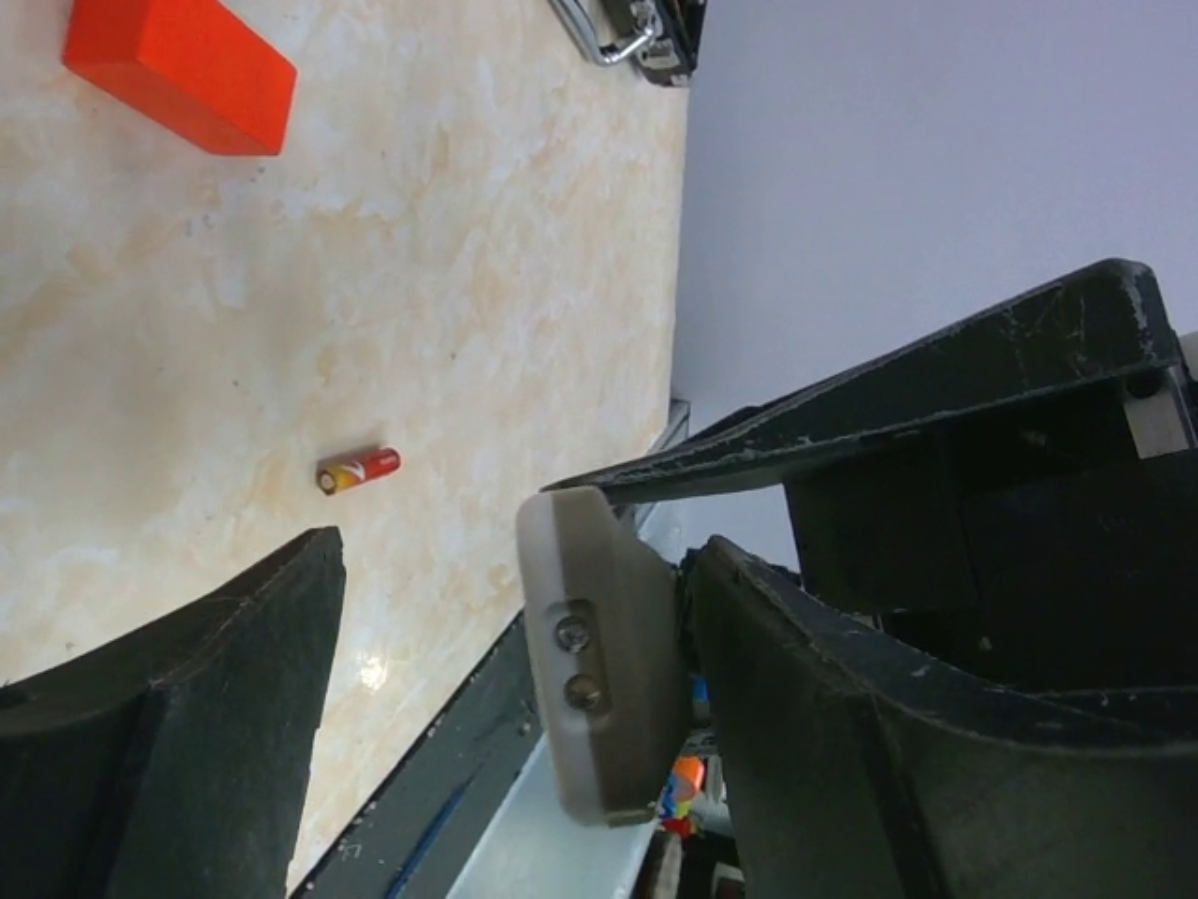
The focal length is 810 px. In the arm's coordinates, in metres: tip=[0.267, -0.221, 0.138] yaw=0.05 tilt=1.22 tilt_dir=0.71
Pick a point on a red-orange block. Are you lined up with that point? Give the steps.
Red-orange block: at (169, 55)
Spot straight below the gripper: (52, 472)
Offset right in the picture ~ 0.022 m
Offset up in the picture ~ 0.097 m
Picture right, in the arm's axes = (cos(yaw), sin(yaw)) = (cos(0.05), sin(0.05)) = (0.999, 0.050)
Picture up, in the arm's axes = (-sin(yaw), cos(yaw)) = (-0.050, 0.999)
Move = offset right * picture right + offset up * picture up = 0.022 * (0.999, 0.050) + 0.097 * (-0.050, 0.999) = (0.017, 0.098) m
New position = tip + move = (0.267, -0.221) + (0.017, 0.098) = (0.284, -0.123) m
Distance to move = sqrt(0.017**2 + 0.098**2) = 0.099 m
Lined up (within 0.02 m)? 0.099 >= 0.02, so no
